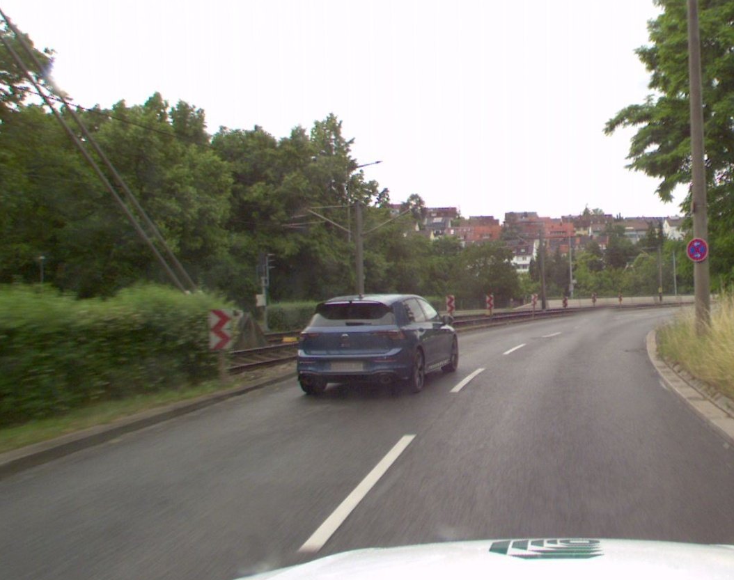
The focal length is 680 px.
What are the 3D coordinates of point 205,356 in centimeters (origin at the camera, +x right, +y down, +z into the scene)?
(-238, 104, 1171)

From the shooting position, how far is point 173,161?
40566mm

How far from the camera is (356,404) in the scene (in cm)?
899

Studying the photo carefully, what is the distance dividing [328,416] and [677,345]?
6.44m

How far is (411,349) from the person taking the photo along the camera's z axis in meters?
9.76

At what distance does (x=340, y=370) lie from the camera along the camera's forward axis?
29.7 ft

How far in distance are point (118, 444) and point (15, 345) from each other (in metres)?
2.04

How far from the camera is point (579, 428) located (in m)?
6.84

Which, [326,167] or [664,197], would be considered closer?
[664,197]

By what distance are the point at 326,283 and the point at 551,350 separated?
35.4 metres

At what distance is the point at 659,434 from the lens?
20.9 ft

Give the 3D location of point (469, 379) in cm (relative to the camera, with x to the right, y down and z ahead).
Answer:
(172, 145, 1097)

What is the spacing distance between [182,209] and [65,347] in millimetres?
29239

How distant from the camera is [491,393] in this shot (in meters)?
9.54

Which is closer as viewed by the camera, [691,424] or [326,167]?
[691,424]

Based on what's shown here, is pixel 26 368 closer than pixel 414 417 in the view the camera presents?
No

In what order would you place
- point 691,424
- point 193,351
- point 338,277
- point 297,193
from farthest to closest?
point 338,277
point 297,193
point 193,351
point 691,424

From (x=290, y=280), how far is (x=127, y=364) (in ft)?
154

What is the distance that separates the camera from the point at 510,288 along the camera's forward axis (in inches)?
2693

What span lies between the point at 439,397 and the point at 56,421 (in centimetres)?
433

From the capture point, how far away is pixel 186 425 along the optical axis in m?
8.42

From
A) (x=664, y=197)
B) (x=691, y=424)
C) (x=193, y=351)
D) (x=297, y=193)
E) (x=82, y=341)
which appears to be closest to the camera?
(x=691, y=424)

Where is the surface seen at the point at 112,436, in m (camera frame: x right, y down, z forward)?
(-2.52, 1.52, 8.02)
